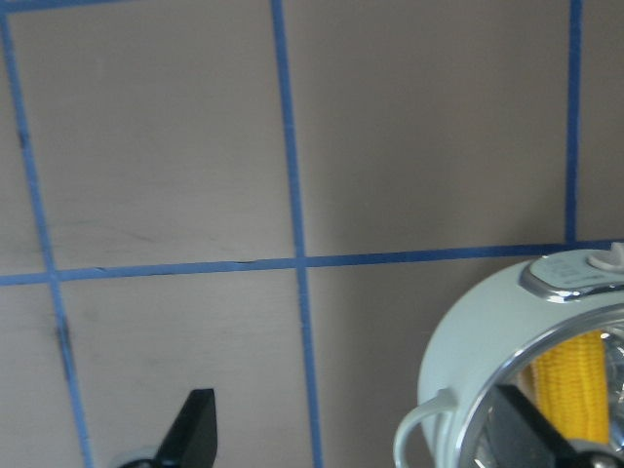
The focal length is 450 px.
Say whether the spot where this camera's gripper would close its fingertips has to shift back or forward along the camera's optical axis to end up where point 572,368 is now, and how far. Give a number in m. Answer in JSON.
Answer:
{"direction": "forward", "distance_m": 0.152}

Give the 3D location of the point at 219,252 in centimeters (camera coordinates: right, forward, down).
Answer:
(-8.7, 40.9, 1.7)

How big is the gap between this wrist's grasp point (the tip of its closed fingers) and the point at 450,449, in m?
0.164

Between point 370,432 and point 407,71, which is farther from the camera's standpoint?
point 370,432

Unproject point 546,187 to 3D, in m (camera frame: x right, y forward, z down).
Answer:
(0.196, 0.384, -0.039)

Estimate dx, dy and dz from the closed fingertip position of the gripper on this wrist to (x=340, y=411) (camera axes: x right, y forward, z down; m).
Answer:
(0.012, 0.272, 0.113)

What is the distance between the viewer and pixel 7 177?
40.6 centimetres

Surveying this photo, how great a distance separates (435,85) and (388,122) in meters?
0.048

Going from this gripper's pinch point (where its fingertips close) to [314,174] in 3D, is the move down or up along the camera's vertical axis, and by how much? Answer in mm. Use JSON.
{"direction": "up", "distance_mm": 110}

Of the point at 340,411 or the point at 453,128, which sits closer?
the point at 453,128

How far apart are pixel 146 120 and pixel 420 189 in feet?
0.802

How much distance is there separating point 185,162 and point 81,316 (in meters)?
0.181

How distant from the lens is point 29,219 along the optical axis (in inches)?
16.26

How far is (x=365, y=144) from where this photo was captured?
385 mm

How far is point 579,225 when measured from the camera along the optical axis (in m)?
0.388

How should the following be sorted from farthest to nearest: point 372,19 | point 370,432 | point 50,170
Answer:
1. point 370,432
2. point 50,170
3. point 372,19

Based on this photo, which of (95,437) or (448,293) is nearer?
(448,293)

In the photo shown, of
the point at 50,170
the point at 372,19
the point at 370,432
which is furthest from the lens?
the point at 370,432

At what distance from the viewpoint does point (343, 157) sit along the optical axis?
0.388m

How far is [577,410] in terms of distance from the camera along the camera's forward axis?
0.319m

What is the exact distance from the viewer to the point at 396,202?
15.46 inches

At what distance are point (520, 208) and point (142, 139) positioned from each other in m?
0.332

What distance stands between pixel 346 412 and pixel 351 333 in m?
0.081

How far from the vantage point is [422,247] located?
399 mm

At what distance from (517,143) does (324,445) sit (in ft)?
1.086

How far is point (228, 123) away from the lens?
38.7 centimetres

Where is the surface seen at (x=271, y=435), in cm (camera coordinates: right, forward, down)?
(-4.4, 44.2, 19.8)
